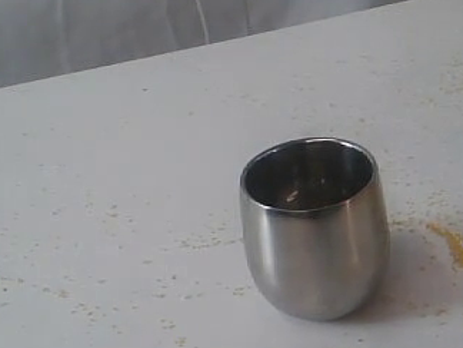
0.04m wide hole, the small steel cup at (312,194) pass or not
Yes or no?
no
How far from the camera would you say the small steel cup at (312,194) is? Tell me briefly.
From the viewpoint of this photo, the small steel cup at (312,194) is 36.7cm away.
